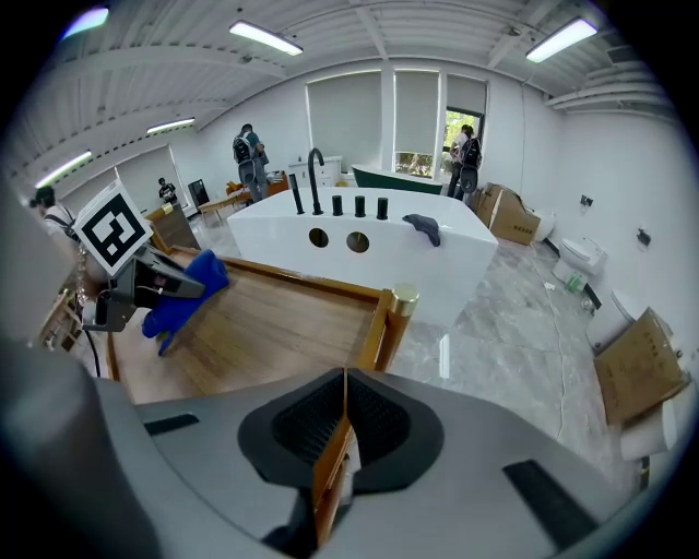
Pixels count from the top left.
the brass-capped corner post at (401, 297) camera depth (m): 0.135
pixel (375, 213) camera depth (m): 0.704
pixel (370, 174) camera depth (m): 1.830
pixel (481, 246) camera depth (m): 0.543
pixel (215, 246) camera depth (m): 1.944
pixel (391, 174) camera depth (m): 1.931
